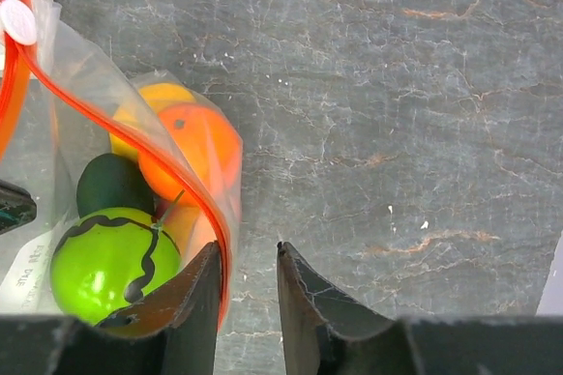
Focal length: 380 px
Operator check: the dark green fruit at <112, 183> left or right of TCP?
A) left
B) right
A
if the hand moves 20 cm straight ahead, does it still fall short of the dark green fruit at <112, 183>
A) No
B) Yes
A
